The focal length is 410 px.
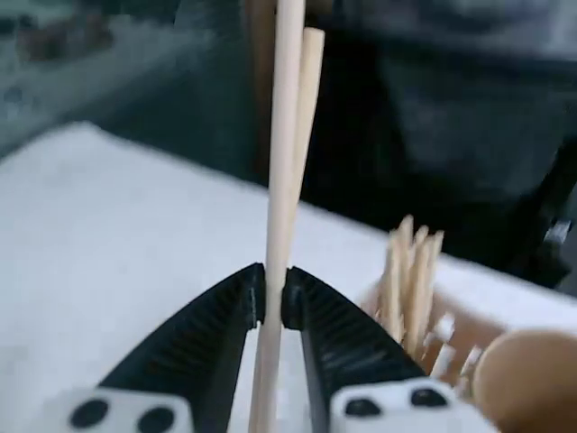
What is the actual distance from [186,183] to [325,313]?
1.634 feet

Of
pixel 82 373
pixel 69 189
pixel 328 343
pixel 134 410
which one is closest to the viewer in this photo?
pixel 134 410

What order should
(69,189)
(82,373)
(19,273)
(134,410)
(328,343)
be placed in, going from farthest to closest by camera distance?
(69,189)
(19,273)
(82,373)
(328,343)
(134,410)

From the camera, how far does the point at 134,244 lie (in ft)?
1.607

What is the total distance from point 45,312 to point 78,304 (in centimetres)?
3.2

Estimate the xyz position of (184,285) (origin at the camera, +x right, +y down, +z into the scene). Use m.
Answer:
(-0.107, 0.080, 0.443)

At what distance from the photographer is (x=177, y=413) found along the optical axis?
7.1 centimetres

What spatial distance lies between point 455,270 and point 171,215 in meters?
0.347

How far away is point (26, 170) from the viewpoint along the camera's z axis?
60.9 centimetres

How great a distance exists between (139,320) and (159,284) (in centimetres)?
4.6

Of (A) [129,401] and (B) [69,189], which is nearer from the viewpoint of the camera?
(A) [129,401]

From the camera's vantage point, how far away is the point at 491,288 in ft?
1.419

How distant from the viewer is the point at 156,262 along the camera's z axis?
46.9cm

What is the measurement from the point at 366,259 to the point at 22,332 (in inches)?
14.27

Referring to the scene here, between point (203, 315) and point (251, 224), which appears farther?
point (251, 224)

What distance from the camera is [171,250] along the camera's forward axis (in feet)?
1.582

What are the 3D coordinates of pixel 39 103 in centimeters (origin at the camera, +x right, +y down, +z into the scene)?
(-42.8, -18.9, 72.1)

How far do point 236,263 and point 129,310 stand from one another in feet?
0.396

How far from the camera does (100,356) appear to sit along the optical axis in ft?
1.257

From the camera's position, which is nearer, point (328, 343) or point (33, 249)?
point (328, 343)

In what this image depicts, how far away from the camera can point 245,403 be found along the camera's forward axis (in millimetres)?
345

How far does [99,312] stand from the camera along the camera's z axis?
420 mm

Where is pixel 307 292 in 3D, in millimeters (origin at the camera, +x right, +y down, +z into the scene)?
(7, 23, 116)
